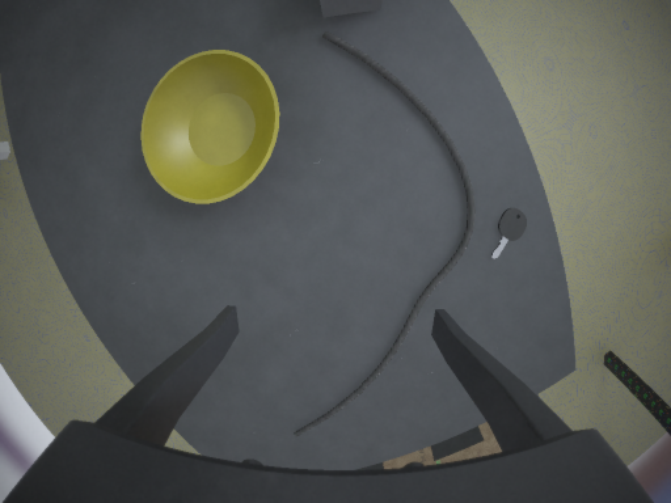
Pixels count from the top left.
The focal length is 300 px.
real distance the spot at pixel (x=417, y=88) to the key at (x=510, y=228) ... 5.5 inches
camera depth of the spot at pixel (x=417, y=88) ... 8.1 inches
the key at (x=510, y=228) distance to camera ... 9.0 inches
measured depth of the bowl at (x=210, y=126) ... 8.6 inches
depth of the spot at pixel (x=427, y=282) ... 9.8 inches
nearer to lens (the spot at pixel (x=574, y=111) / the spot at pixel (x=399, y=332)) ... the spot at pixel (x=399, y=332)
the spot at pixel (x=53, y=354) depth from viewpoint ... 60.8 inches
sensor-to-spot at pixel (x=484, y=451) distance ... 18.7 inches
